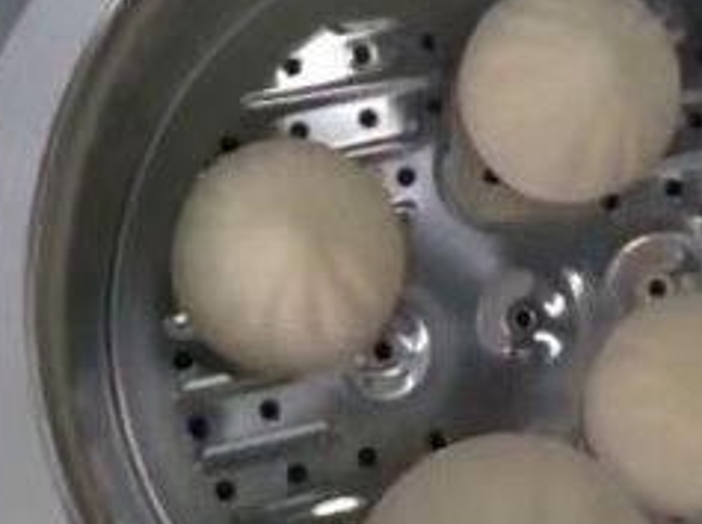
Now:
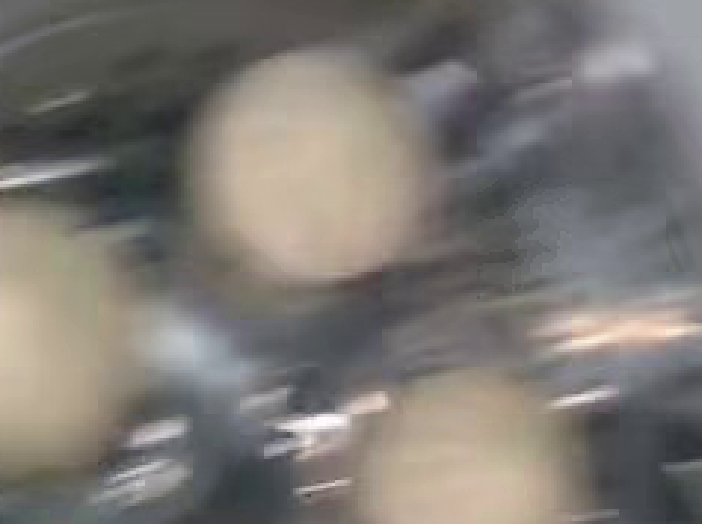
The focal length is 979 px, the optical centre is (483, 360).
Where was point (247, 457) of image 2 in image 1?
[495, 363]
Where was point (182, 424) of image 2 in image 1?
[434, 331]
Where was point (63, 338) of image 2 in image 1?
[329, 272]
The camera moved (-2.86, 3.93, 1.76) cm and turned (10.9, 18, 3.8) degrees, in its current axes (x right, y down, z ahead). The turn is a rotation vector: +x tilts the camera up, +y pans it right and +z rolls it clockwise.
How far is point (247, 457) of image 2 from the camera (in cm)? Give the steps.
Match in image 1: (495, 363)
Lens distortion: small
Corrected for the turn = (495, 363) rotated by (-10.9, -18, -3.8) degrees = (181, 568)
Disparity in y = 568 - 457 = 111 px
Pixels from centre = 568 - 360 = 208 px
Depth = (focal length · move down - pixels from centre · move ahead) / disparity = (979 · 3.93 - 208 · 1.76) / 111 = (3847.47 - 366.08) / 111 = 3481.39 / 111 = 31.4 cm
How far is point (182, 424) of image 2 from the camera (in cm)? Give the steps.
Match in image 1: (434, 331)
Lens distortion: small
Corrected for the turn = (434, 331) rotated by (-10.9, -18, -3.8) degrees = (111, 539)
Disparity in y = 539 - 424 = 115 px
Pixels from centre = 539 - 360 = 179 px
Depth = (focal length · move down - pixels from centre · move ahead) / disparity = (979 · 3.93 - 179 · 1.76) / 115 = (3847.47 - 315.04) / 115 = 3532.43 / 115 = 30.7 cm
